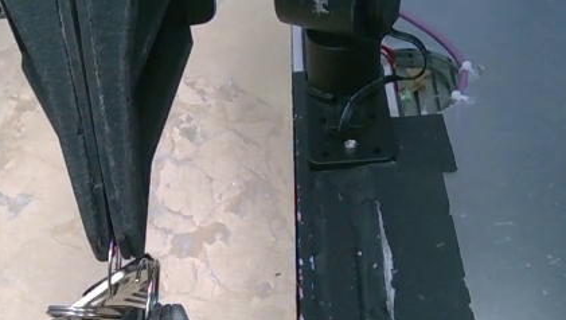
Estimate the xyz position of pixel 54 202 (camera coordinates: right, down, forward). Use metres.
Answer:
(-0.204, 0.037, 0.490)

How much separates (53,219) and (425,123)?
1.073 ft

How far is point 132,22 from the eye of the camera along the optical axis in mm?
120

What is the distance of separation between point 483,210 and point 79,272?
30.9 centimetres

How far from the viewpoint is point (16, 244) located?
1.507 ft

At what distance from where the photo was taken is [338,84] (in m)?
0.502

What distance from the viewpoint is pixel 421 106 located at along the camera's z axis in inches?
20.78

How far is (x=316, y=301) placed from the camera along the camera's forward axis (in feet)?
1.333

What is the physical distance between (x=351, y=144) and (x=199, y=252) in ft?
0.504

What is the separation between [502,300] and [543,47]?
270 millimetres

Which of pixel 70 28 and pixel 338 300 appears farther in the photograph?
pixel 338 300

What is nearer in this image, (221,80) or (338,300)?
(338,300)

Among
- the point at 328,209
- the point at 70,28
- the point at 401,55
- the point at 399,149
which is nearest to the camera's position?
the point at 70,28

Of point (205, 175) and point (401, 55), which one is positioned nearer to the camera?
point (205, 175)

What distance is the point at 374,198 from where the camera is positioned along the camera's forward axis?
46.2 centimetres

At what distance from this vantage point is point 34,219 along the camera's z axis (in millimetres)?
478

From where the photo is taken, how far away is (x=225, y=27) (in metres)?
0.651

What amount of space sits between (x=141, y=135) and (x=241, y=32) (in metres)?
0.518

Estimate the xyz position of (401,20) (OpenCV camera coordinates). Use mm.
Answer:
(112, -135, 613)

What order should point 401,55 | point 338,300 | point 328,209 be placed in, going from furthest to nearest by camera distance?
point 401,55
point 328,209
point 338,300

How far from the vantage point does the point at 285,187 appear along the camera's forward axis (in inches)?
19.10

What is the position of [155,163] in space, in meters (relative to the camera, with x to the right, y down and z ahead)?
(-0.117, 0.003, 0.515)

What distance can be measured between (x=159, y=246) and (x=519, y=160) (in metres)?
0.286
